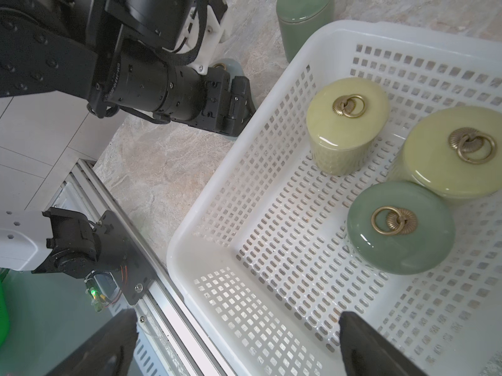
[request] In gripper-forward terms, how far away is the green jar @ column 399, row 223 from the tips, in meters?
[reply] 0.093
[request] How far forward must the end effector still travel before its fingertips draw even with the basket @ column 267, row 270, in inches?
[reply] 7.0
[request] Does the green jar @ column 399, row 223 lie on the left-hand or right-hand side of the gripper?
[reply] right
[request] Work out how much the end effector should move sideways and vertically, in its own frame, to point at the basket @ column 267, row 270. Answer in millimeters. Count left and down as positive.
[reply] -44, 148
